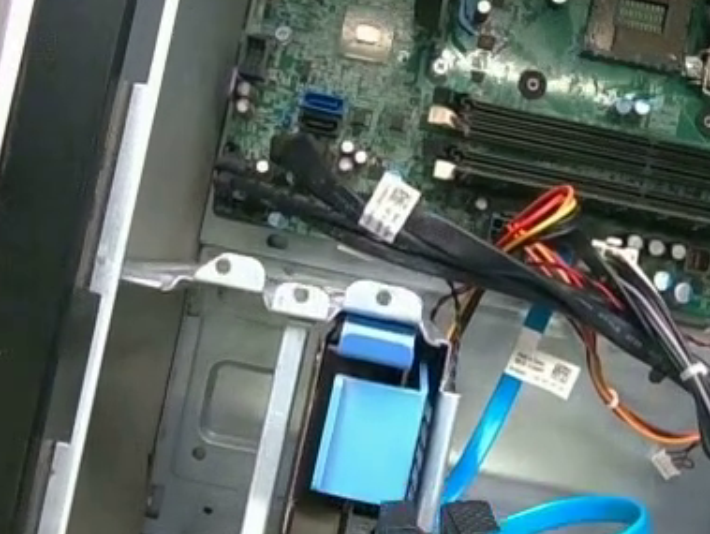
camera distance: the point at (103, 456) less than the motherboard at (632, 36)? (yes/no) Yes
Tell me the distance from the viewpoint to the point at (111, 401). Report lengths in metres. Approx. 0.246 metres
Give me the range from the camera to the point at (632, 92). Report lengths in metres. Approx. 0.302 metres
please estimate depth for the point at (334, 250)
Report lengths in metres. Approx. 0.316 metres
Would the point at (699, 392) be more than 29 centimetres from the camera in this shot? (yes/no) No
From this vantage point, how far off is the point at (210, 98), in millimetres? Approx. 279 millimetres
